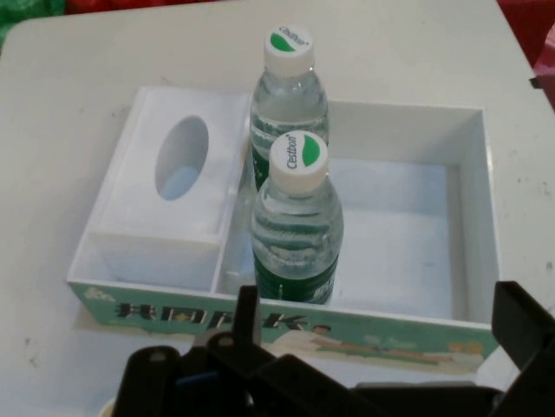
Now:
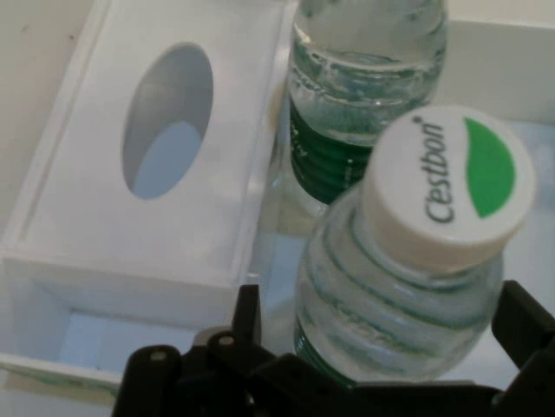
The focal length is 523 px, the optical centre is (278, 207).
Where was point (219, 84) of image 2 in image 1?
[212, 138]
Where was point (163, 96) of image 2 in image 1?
[177, 147]
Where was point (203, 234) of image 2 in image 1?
[202, 217]
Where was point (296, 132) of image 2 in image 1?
[255, 162]
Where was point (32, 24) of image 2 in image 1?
[86, 106]
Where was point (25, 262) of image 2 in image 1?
[101, 233]
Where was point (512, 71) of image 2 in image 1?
[390, 132]
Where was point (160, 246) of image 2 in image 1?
[178, 223]
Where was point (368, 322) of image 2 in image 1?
[279, 230]
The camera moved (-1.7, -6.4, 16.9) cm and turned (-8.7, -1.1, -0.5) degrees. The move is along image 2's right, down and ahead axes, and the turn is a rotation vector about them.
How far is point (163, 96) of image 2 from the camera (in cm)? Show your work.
In image 1: (177, 147)
Lens distortion: small
With the camera's turn undone = (177, 147) rotated by (8.7, 1.1, 0.5) degrees = (185, 64)
Disparity in y = 64 - 96 = -32 px
Pixels from centre = 64 - 207 = -143 px
Depth = (focal length × move down - pixels from centre × move ahead) / disparity = (523 × (-6.4) - (-143) × 16.9) / (-32) = (-3347.2 - (-2416.7)) / (-32) = -930.5 / (-32) = 29.1 cm
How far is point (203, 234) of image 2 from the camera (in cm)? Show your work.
In image 1: (202, 217)
Lens distortion: small
With the camera's turn undone = (202, 217) rotated by (8.7, 1.1, 0.5) degrees = (212, 137)
Disparity in y = 137 - 234 = -97 px
Pixels from centre = 137 - 207 = -70 px
Depth = (focal length × move down - pixels from centre × move ahead) / disparity = (523 × (-6.4) - (-70) × 16.9) / (-97) = (-3347.2 - (-1183)) / (-97) = -2164.2 / (-97) = 22.3 cm
